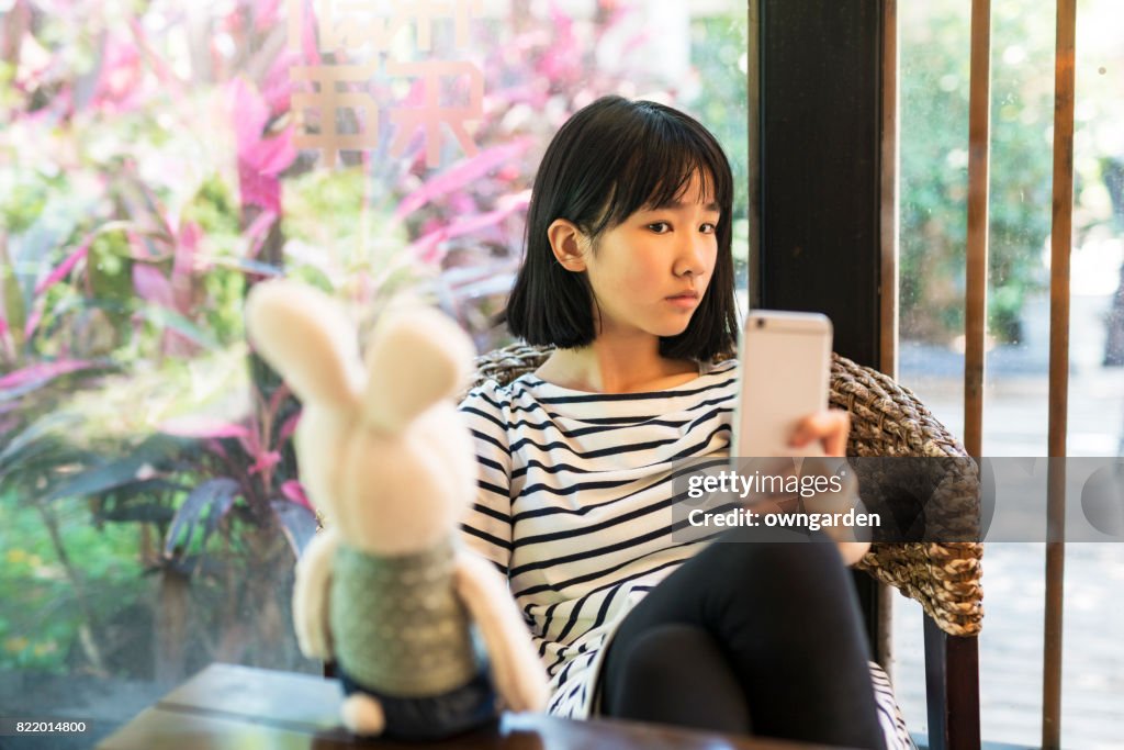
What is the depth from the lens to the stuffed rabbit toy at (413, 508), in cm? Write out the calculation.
Opposite edges: (312, 288), (405, 696)
Physical span parallel to the image plane ≈ 29.2 cm
Apparent span = √((405 − 312)² + (696 − 288)²) = 418 px
Focal length ≈ 950 px
Depth = focal length × physical span / apparent span = 950 × 29.2 / 418 = 66.4 cm
